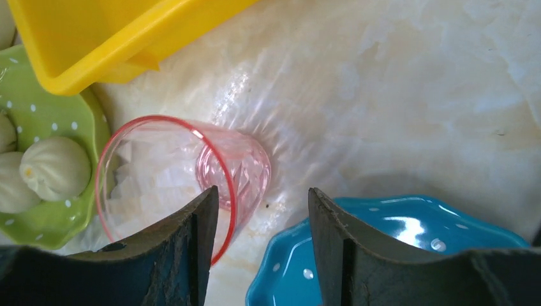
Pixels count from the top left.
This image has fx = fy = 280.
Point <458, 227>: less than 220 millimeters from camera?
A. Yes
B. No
A
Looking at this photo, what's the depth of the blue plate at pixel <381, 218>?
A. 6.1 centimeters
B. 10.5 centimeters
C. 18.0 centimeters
C
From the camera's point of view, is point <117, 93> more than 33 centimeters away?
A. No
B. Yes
A
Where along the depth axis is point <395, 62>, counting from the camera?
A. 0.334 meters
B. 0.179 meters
B
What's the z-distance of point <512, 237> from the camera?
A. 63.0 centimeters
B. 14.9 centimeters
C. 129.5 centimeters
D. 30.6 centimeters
B
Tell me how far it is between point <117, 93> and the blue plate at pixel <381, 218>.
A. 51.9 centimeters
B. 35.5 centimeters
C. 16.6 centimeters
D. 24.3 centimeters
D
